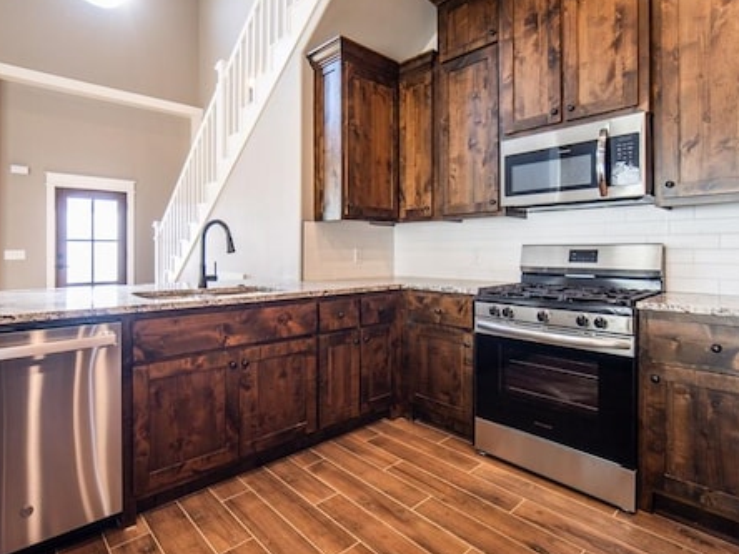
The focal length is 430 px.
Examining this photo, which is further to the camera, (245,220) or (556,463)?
(245,220)

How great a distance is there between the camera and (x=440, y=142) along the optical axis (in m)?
3.20

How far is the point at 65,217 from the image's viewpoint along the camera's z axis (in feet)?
19.1

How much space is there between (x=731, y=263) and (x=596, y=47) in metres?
1.32

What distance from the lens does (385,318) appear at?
3028mm

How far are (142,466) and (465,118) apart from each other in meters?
2.80

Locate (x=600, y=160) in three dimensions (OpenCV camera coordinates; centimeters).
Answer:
(121, -62, 232)

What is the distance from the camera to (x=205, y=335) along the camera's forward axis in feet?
6.92

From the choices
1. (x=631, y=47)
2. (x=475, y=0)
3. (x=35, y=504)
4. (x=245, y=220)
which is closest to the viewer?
(x=35, y=504)

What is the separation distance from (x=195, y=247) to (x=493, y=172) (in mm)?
3044

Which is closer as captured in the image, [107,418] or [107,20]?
[107,418]

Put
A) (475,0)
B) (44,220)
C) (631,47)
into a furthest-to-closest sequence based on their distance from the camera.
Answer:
(44,220) > (475,0) > (631,47)

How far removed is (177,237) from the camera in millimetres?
4782

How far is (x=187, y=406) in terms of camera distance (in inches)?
81.8

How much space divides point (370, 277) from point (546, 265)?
4.62 ft

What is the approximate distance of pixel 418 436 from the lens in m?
2.88

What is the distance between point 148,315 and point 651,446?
7.67 ft

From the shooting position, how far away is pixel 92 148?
19.6 feet

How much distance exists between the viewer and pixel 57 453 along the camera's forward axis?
1.70 m

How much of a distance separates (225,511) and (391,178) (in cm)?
247

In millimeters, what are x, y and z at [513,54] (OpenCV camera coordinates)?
(883, -1387, 2648)

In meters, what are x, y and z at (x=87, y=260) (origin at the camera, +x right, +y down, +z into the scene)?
(-4.11, -0.26, 6.10)

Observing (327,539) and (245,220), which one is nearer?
(327,539)
